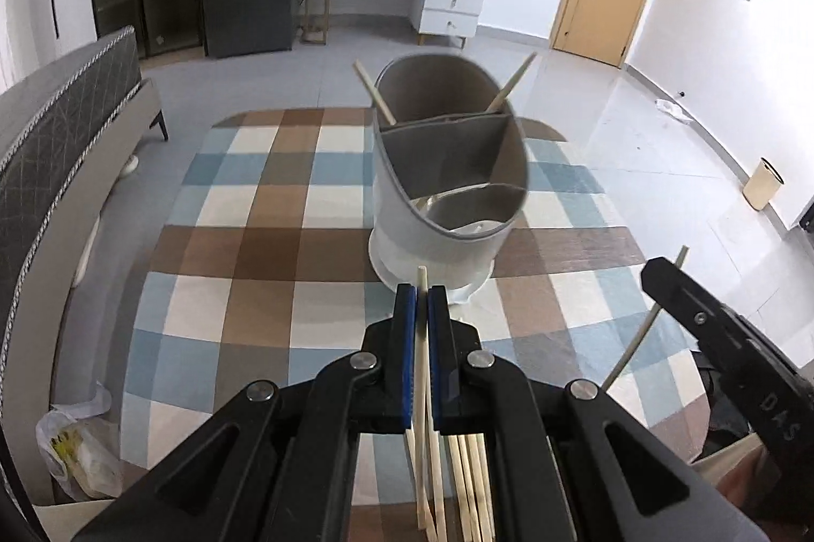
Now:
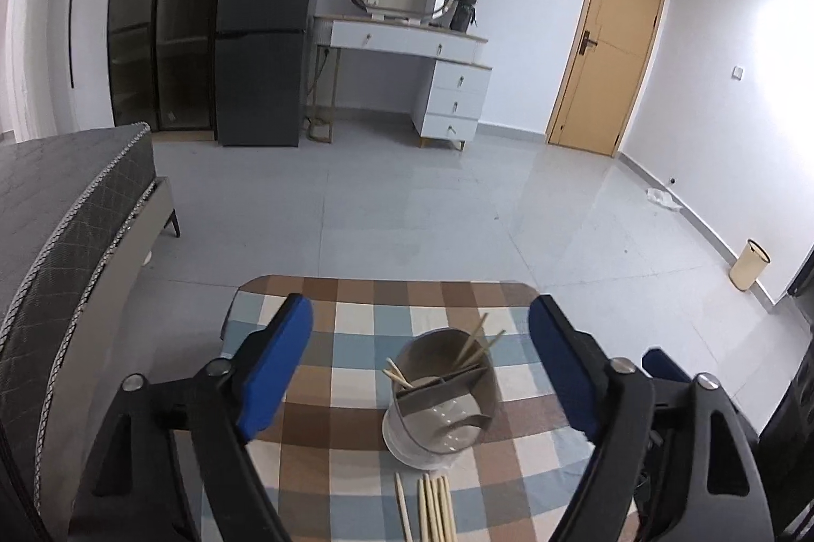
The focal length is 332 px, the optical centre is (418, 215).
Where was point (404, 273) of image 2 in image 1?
hidden
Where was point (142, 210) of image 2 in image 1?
[125, 108]
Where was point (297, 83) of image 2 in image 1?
out of view
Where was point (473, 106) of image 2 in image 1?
[472, 1]
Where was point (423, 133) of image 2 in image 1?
[421, 29]
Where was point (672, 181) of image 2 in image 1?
[682, 94]
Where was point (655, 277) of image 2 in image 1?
[670, 176]
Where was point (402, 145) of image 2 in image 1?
[400, 43]
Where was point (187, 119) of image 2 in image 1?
[176, 40]
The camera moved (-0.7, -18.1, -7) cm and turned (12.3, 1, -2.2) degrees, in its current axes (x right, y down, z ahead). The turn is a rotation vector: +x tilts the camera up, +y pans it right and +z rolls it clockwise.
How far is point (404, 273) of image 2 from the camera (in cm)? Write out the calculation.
Match in image 1: hidden, so can't triangulate
Depth ≈ 111.4 cm
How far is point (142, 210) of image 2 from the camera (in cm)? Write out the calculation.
Match in image 1: (125, 108)
Lens distortion: too large to triangulate
Depth ≈ 72.0 cm
